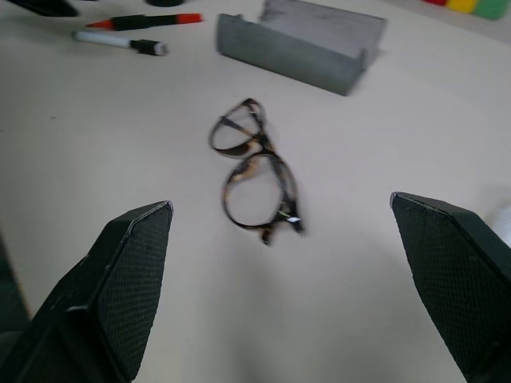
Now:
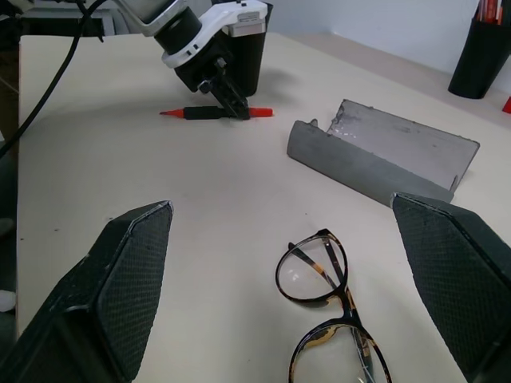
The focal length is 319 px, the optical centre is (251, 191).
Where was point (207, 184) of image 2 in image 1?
[143, 82]
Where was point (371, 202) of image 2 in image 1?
[294, 81]
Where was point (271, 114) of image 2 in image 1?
[200, 19]
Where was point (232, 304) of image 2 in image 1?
[174, 162]
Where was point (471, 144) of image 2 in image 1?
[378, 21]
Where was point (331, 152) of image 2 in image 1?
[255, 41]
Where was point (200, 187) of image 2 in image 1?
[138, 84]
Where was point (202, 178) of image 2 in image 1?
[138, 78]
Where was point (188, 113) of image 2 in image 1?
[118, 24]
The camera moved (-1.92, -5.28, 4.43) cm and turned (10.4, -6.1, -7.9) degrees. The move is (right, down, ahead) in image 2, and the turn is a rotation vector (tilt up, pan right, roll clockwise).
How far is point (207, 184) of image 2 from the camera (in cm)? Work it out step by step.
In image 1: (143, 82)
Lens distortion: small
With the camera's turn undone = (143, 82) rotated by (-10.4, 6.1, 7.9) degrees = (195, 135)
Shift in y = 135 - 184 = -49 px
Pixels from centre = 135 - 191 = -56 px
Depth = (focal length * move down - pixels from centre * move ahead) / shift = (319 * (-5.28) - (-56) * 4.43) / (-49) = (-1684.32 - (-248.08)) / (-49) = -1436.24 / (-49) = 29.3 cm
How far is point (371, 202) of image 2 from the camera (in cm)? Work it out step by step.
In image 1: (294, 81)
Lens distortion: small
With the camera's turn undone = (294, 81) rotated by (-10.4, 6.1, 7.9) degrees = (337, 150)
Shift in y = 150 - 202 = -52 px
Pixels from centre = 150 - 191 = -41 px
Depth = (focal length * move down - pixels from centre * move ahead) / shift = (319 * (-5.28) - (-41) * 4.43) / (-52) = (-1684.32 - (-181.63)) / (-52) = -1502.69 / (-52) = 28.9 cm
